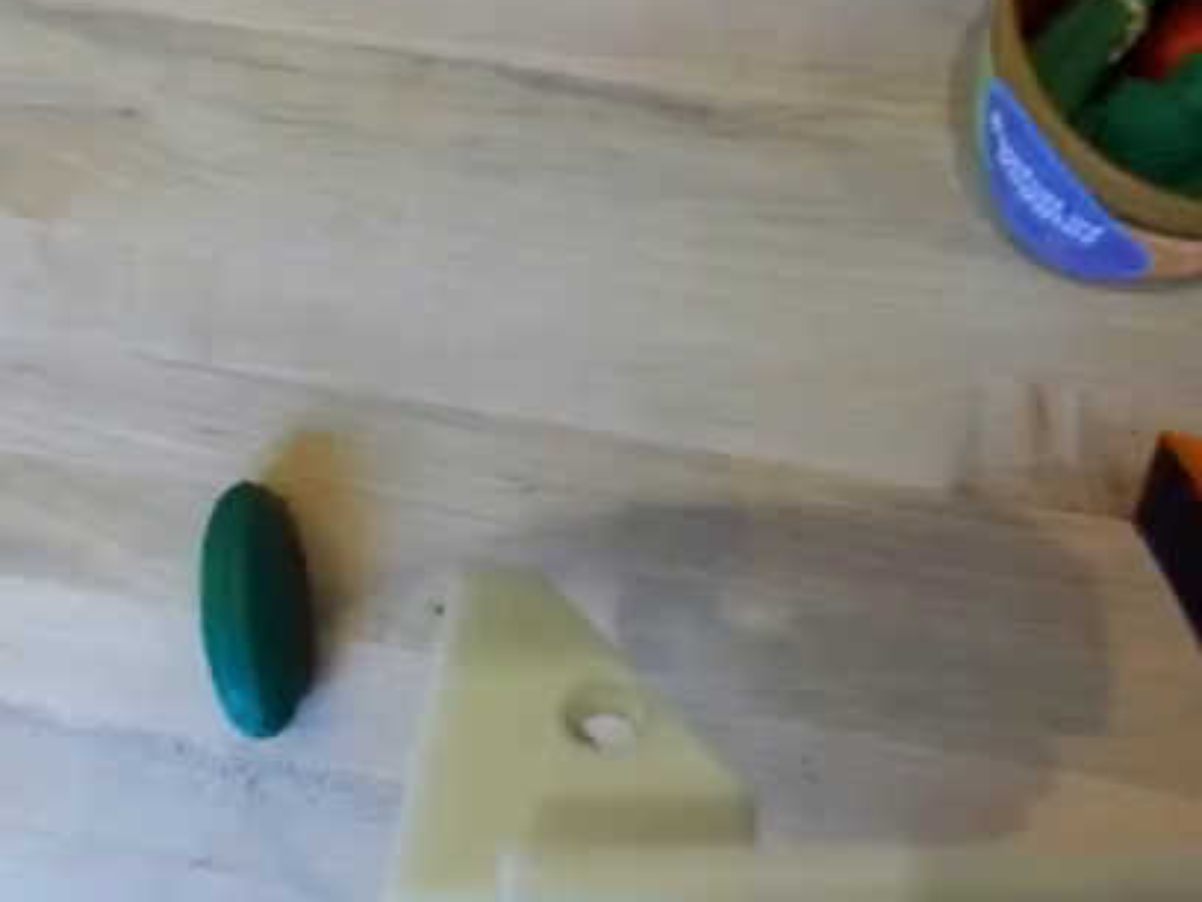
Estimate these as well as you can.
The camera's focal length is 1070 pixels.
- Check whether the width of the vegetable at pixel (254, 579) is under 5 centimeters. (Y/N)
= Y
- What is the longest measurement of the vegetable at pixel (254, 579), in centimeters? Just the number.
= 8.7
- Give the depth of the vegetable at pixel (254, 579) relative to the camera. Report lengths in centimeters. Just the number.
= 37.3
